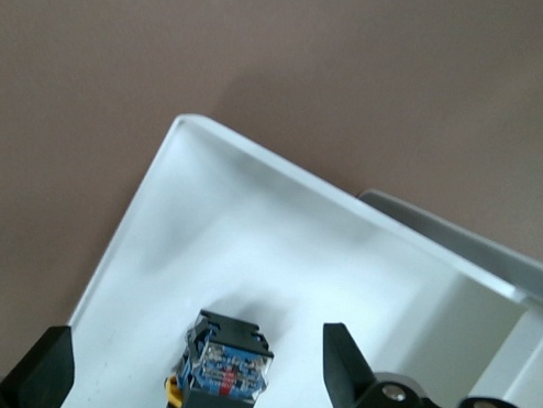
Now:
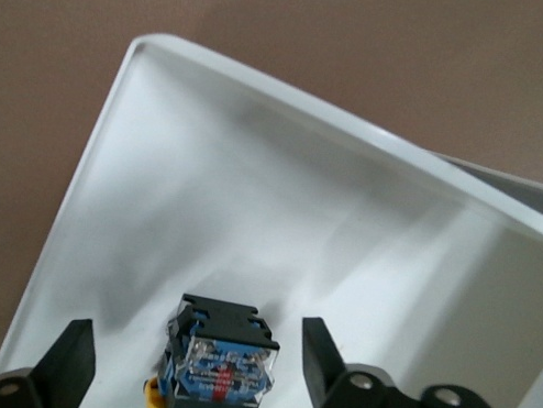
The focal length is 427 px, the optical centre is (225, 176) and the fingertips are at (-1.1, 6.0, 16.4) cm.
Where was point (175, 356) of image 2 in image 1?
[192, 357]
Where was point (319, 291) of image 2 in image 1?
[310, 315]
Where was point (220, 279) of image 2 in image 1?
[230, 300]
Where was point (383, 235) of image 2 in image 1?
[365, 273]
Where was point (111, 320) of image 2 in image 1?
[141, 328]
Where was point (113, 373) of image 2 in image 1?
[140, 370]
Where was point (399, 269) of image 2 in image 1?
[381, 300]
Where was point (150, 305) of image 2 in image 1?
[173, 317]
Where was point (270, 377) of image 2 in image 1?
[265, 380]
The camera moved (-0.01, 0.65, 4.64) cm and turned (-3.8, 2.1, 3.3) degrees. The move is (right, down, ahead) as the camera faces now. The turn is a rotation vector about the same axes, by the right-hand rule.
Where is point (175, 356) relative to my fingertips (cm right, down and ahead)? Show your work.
Match in image 1: (192, 357)
Lens distortion: small
With the camera's turn undone = (192, 357) rotated by (3.8, -2.1, -3.3) degrees = (187, 327)
Shift in y = 327 − 356 = -29 px
Pixels from centre = 327 − 176 = 151 px
Depth = (focal length × move down − pixels from centre × move ahead) ÷ shift = (427 × 0.65 − 151 × 4.64) ÷ (-29) = (277.55 − 700.64) ÷ (-29) = -423.09 ÷ (-29) = 14.6 cm
Right of the camera = (x − centre x) × depth ÷ focal length = (175 − 225) × 14.6 ÷ 427 = -1.7 cm
Down from the camera = (y − centre y) × depth ÷ focal length = (356 − 176) × 14.6 ÷ 427 = 6.2 cm
Offset = (right, down, depth) − fingertips = (-1.7, 6.2, 14.6) − (-1.1, 6.0, 16.4) = (-0.6, 0.2, -1.8) cm
Between the fingers? yes
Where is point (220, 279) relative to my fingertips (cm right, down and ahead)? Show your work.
Match in image 1: (230, 300)
Lens distortion: small
With the camera's turn undone = (230, 300) rotated by (3.8, -2.1, -3.3) degrees = (221, 270)
Shift in y = 270 − 279 = -9 px, too small to triangulate
Estimated depth ≈ 17.5 cm
Right of the camera = (x − centre x) × depth ÷ focal length = (220 − 225) × 17.5 ÷ 427 = -0.2 cm
Down from the camera = (y − centre y) × depth ÷ focal length = (279 − 176) × 17.5 ÷ 427 = 4.2 cm
Offset = (right, down, depth) − fingertips = (-0.2, 4.2, 17.5) − (-1.1, 6.0, 16.4) = (0.9, -1.8, 1.1) cm
Between the fingers? maybe
